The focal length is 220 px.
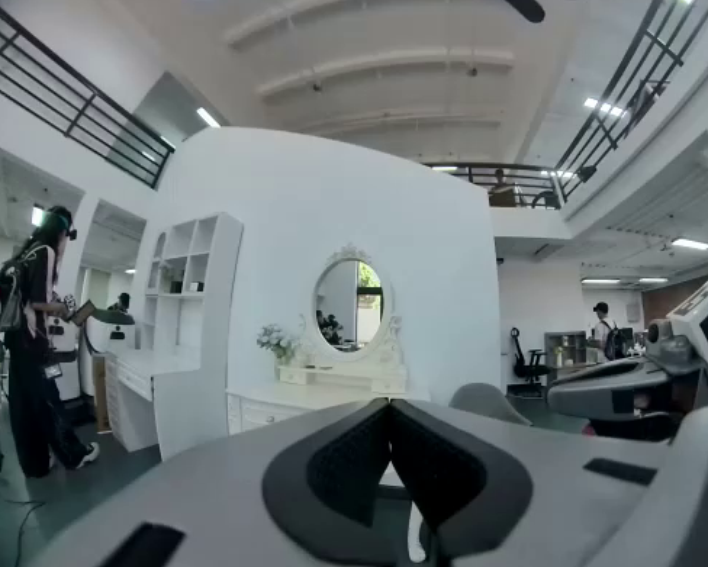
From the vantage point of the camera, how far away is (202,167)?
2135 mm

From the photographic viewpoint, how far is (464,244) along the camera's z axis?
1.228 meters

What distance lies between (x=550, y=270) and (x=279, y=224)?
4509mm

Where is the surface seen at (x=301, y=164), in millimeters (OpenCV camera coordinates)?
(-456, -983, 1723)

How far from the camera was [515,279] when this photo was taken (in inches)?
131.16

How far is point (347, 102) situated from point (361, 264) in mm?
4901

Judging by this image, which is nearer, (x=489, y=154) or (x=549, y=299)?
(x=549, y=299)

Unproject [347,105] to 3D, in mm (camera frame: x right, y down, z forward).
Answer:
(-271, -4071, 4319)

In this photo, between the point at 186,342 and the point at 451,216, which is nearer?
the point at 451,216

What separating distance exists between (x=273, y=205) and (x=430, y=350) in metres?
1.553

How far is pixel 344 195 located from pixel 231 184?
1196 mm

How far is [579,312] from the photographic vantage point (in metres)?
2.854

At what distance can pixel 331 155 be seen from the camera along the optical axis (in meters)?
1.667

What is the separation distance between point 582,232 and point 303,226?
3352 millimetres

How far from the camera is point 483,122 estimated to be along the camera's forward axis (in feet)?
12.761

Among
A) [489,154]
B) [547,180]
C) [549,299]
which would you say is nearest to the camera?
[547,180]

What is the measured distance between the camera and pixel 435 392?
108.7 centimetres

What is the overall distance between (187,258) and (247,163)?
104.9 centimetres

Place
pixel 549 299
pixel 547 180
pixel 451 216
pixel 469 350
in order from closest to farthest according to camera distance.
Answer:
pixel 469 350 → pixel 451 216 → pixel 547 180 → pixel 549 299

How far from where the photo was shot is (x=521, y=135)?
3122 mm

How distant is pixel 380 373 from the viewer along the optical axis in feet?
3.654

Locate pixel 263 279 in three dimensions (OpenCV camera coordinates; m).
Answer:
(-0.649, -0.034, 1.555)

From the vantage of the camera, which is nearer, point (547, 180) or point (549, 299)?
point (547, 180)
